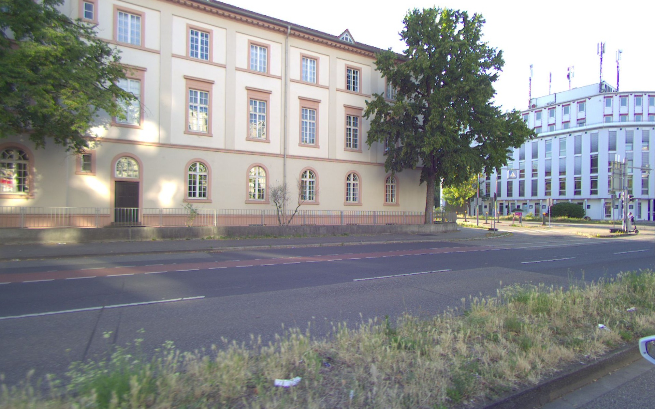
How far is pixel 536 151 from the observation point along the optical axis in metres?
66.1

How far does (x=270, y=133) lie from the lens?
2172 cm

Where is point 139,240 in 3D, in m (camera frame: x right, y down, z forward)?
(-7.92, 1.32, 13.98)

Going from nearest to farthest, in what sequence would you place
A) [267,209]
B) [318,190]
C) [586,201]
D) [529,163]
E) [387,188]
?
[267,209], [318,190], [387,188], [586,201], [529,163]

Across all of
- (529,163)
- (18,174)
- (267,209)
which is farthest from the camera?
(529,163)

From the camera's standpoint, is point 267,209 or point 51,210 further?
point 267,209

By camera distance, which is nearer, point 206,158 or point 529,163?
point 206,158

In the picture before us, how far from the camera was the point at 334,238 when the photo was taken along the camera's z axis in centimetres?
1646

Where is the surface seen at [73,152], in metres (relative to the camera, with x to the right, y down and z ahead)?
(-12.78, -2.61, 16.74)

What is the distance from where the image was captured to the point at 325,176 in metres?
23.5

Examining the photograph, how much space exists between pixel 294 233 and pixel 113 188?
978cm

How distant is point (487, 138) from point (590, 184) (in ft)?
179

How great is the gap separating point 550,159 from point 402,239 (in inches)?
2413

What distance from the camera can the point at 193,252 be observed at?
11984mm

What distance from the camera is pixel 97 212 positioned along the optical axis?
1713cm

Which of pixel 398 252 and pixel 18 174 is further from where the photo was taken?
pixel 18 174

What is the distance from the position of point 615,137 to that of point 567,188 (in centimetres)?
1065

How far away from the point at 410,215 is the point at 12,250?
23.4 meters

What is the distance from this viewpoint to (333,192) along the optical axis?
23.9m

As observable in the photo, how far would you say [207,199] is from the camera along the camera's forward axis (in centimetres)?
1975

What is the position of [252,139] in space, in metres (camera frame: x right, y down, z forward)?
(-4.89, -4.07, 21.15)

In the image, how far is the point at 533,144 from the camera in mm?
66643

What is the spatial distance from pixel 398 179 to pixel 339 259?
1787 cm
